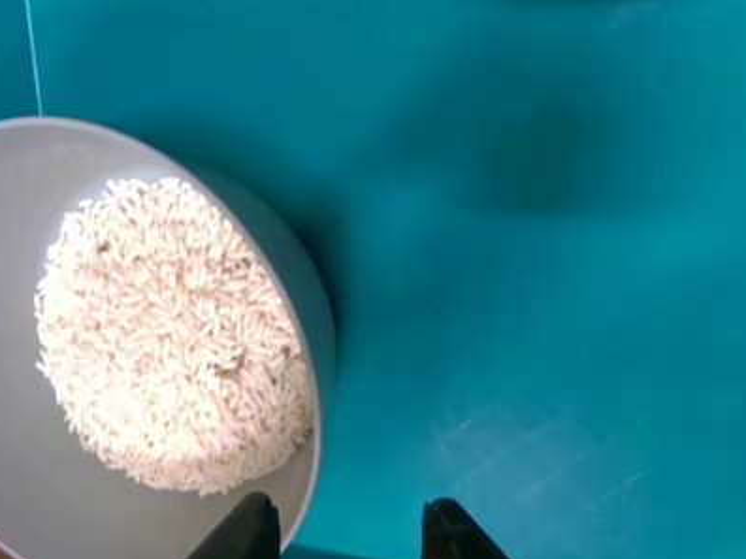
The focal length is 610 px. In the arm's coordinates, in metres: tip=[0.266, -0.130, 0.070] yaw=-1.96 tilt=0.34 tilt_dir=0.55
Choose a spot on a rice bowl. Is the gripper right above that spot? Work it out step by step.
Rice bowl: pixel (108, 345)
Where the gripper would land: (426, 366)
Error right in the image ≈ -0.088 m
Error up in the image ≈ 0.003 m
Image right, in the arm's axes = (cos(yaw), sin(yaw)) = (cos(-1.96), sin(-1.96)) = (-0.379, -0.925)
Image up, in the arm's axes = (-sin(yaw), cos(yaw)) = (0.925, -0.379)
Move = error right * image right + error up * image up = -0.088 * (-0.379, -0.925) + 0.003 * (0.925, -0.379) = (0.036, 0.080) m
Target = tip + move = (0.266, -0.130) + (0.036, 0.080) = (0.302, -0.050) m
Length of the move = sqrt(0.036^2 + 0.080^2) = 0.088 m
Lined up (within 0.02 m)? 0.088 >= 0.02, so no
